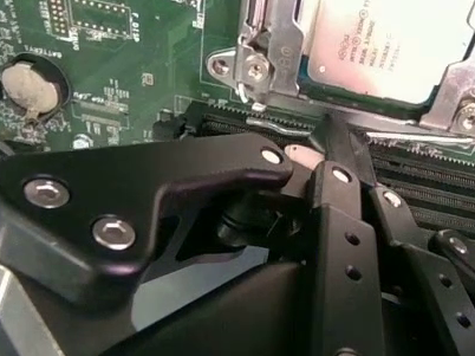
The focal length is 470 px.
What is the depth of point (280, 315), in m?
0.078
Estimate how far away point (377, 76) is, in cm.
14.2
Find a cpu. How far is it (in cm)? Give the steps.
Pixel: (395, 18)
Edges: (318, 5), (471, 39)
Size in the image = √((471 − 318)² + (39 − 5)²) = 157 px
Physical size ≈ 4.4 cm
Distance = focal length × physical size / size in the image = 470 × 4.4 / 157 = 13.2 cm
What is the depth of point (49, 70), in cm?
16.2
